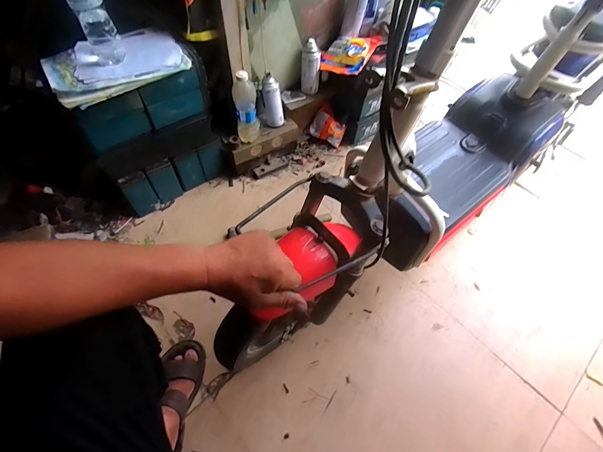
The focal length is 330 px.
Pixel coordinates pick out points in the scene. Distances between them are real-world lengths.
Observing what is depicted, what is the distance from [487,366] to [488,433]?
149mm

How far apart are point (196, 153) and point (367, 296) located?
0.666 meters

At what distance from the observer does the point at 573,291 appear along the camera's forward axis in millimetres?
986

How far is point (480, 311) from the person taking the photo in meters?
0.923

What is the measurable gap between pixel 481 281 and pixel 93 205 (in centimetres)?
115.1

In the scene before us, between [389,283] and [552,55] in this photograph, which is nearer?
[552,55]

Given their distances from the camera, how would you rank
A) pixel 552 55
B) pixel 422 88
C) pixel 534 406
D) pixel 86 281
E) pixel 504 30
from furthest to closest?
pixel 504 30, pixel 534 406, pixel 552 55, pixel 422 88, pixel 86 281

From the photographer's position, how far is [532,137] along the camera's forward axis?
30.84 inches

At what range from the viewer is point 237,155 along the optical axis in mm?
1062

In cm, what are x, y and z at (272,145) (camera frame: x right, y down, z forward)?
(-9.5, -26.9, 110.5)

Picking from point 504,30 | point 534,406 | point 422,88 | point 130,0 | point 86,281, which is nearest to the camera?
point 86,281

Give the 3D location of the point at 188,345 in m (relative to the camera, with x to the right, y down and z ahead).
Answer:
(-0.284, 0.299, 0.831)

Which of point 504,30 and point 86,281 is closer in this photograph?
point 86,281

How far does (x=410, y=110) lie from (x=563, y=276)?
960 millimetres

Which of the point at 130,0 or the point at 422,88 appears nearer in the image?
the point at 422,88

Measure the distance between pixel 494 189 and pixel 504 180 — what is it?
1.48 inches

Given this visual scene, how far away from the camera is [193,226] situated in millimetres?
1065

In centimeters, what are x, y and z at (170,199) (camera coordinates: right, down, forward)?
(-42.0, -8.5, 106.6)

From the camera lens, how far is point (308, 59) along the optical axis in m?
1.048

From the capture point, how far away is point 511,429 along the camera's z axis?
781mm

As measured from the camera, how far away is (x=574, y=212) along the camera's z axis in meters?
1.150

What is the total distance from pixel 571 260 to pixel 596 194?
30.1 cm

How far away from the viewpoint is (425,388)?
819 mm
